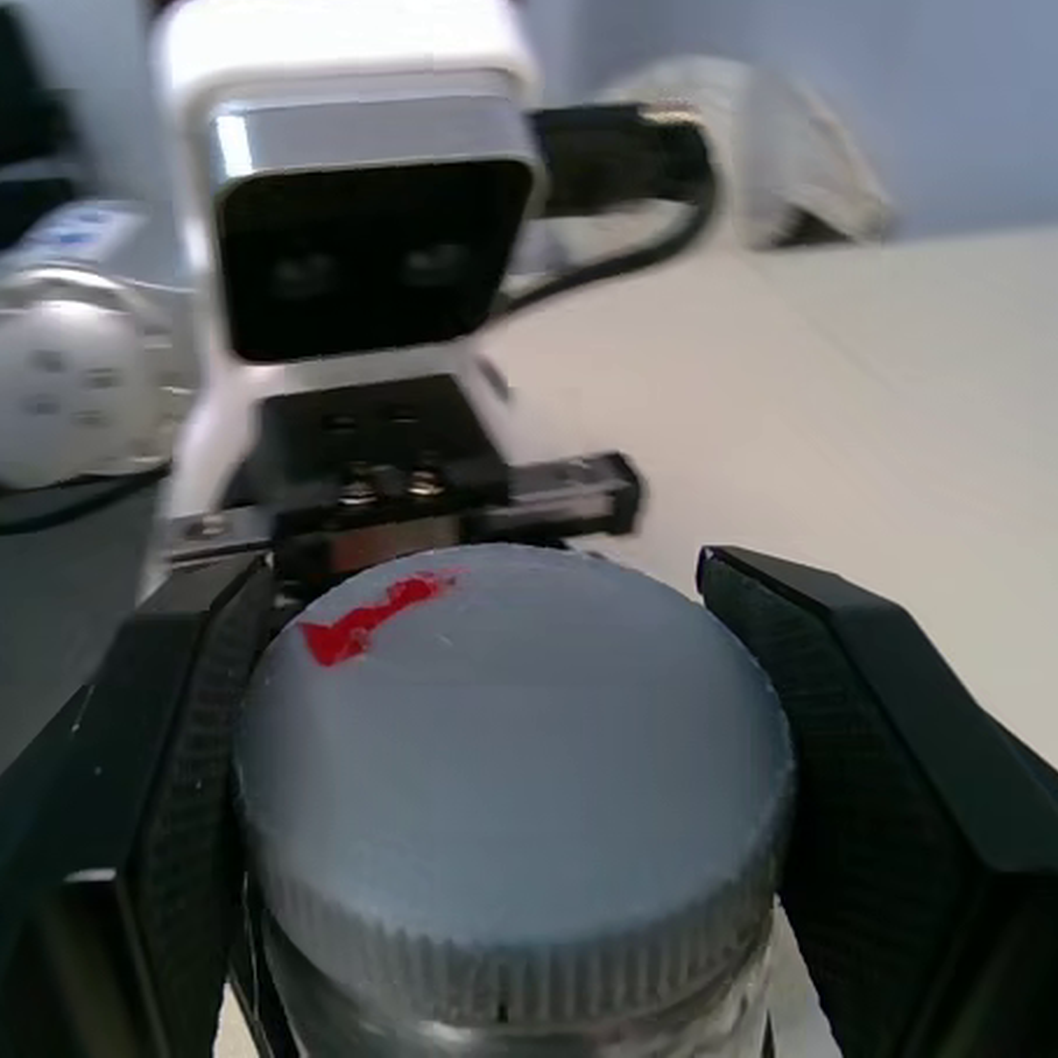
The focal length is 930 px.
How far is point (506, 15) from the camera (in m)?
0.13
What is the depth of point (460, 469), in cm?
14.5
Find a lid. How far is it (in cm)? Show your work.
Location: (506, 732)
Edge pixels: (238, 801), (793, 801)
Span in the image = 793 − 238 = 555 px
Actual span ≈ 4.4 cm
Depth = focal length × actual span ÷ span in the image = 930 × 4.4 ÷ 555 = 7.4 cm
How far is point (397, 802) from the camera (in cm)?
7.1
